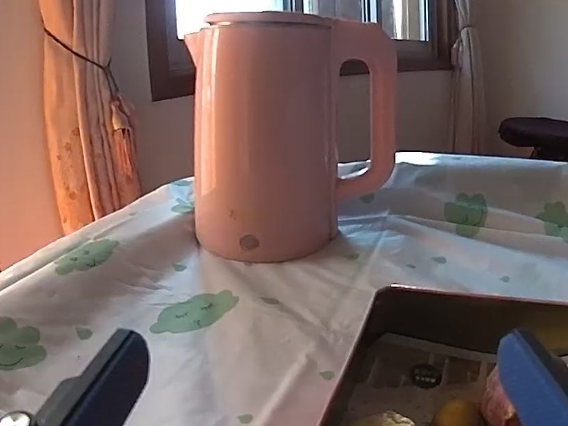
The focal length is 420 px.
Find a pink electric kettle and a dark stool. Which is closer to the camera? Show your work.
Pink electric kettle: pixel (270, 187), depth ≈ 35.6 cm
Dark stool: pixel (553, 141), depth ≈ 181.2 cm
Comparison: 35.6 < 181.2
Answer: pink electric kettle
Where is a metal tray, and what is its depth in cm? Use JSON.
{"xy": [446, 318], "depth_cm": 23.9}
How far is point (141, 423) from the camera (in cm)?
19.4
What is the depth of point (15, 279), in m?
0.271
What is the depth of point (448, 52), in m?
2.202
